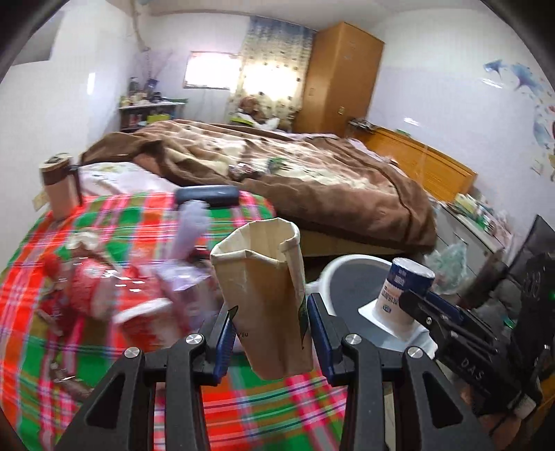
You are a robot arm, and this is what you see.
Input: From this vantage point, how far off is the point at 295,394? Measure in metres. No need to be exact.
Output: About 0.17 metres
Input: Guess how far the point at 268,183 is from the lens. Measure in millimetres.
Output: About 746 millimetres
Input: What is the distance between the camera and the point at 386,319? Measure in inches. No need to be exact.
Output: About 7 inches
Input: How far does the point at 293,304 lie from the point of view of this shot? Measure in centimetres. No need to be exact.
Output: About 10 centimetres
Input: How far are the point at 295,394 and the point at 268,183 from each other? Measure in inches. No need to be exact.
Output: About 27 inches
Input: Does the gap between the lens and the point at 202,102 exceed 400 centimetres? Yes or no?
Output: No
